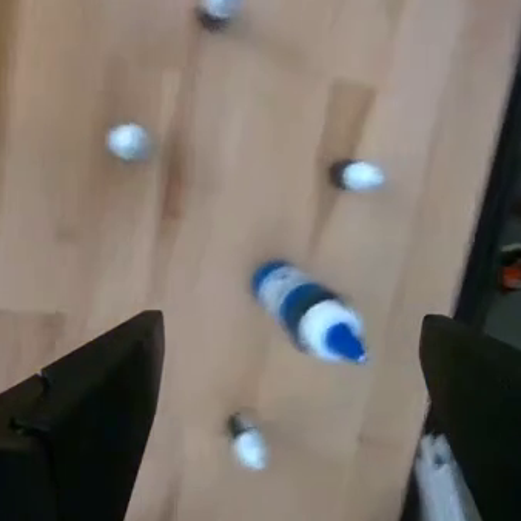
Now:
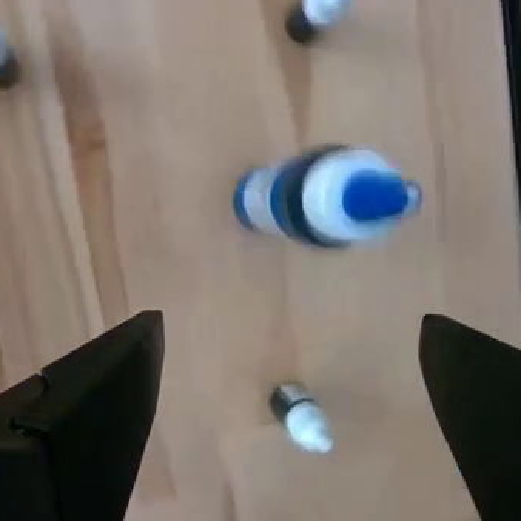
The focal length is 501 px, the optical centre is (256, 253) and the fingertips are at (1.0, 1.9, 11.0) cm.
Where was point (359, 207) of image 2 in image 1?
[334, 346]
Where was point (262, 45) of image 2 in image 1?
[308, 183]
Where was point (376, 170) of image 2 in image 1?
[351, 327]
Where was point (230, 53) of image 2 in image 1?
[285, 180]
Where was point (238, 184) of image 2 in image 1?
[259, 268]
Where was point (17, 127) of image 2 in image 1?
[128, 187]
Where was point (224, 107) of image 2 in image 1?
[268, 213]
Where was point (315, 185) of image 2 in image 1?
[313, 319]
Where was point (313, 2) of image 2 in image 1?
[352, 178]
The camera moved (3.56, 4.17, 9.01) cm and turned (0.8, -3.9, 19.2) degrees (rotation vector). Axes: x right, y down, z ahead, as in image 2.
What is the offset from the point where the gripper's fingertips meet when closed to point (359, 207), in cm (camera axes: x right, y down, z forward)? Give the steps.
In image 1: (334, 346)
Lens distortion: small
With the camera's turn undone = (334, 346) rotated by (-0.8, 3.9, -19.2) degrees = (397, 317)
Disparity in y = 317 - 207 = 110 px
Pixels from centre = 317 - 253 = 64 px
Depth = (focal length * move down - pixels from centre * move ahead) / disparity = (501 * 4.17 - 64 * 9.01) / 110 = (2089.17 - 576.64) / 110 = 1512.53 / 110 = 13.8 cm
Right of the camera = (x - centre x) * depth / focal length = (359 - 256) * 13.8 / 501 = 2.8 cm
Down from the camera = (y - centre y) * depth / focal length = (207 - 253) * 13.8 / 501 = -1.3 cm
Offset = (right, down, depth) - fingertips = (2.8, -1.3, 13.8) - (1.0, 1.9, 11.0) = (1.8, -3.2, 2.8) cm
Between the fingers? no
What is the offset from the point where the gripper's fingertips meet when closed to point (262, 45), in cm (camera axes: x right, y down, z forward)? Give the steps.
In image 1: (308, 183)
Lens distortion: small
With the camera's turn undone = (308, 183) rotated by (-0.8, 3.9, -19.2) degrees = (317, 171)
Disparity in y = 171 - 45 = 126 px
Pixels from centre = 171 - 253 = -82 px
Depth = (focal length * move down - pixels from centre * move ahead) / disparity = (501 * 4.17 - (-82) * 9.01) / 126 = (2089.17 - (-738.82)) / 126 = 2827.99 / 126 = 22.4 cm
Right of the camera = (x - centre x) * depth / focal length = (262 - 256) * 22.4 / 501 = 0.3 cm
Down from the camera = (y - centre y) * depth / focal length = (45 - 253) * 22.4 / 501 = -9.3 cm
Offset = (right, down, depth) - fingertips = (0.3, -9.3, 22.4) - (1.0, 1.9, 11.0) = (-0.7, -11.2, 11.4) cm
Between the fingers? no
